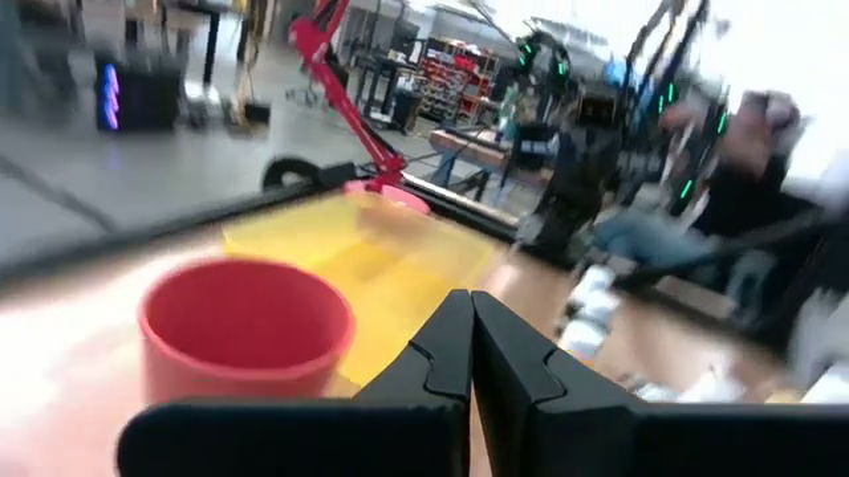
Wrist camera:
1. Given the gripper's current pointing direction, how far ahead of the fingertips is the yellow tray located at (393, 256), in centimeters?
About 40.8 cm along the axis.
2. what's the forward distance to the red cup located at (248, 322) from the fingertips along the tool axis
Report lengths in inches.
Around 4.1 in forward.
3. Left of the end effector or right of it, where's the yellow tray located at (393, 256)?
The answer is left.
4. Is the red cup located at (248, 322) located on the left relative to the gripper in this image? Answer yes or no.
yes
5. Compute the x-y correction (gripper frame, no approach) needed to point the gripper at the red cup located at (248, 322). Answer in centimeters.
To center the red cup located at (248, 322) on the tool axis, the gripper moves 10.6 cm left and 6.3 cm down.
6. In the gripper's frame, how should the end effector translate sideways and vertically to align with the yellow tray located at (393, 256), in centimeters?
It's 5.5 cm left and 14.6 cm down in the gripper's frame.
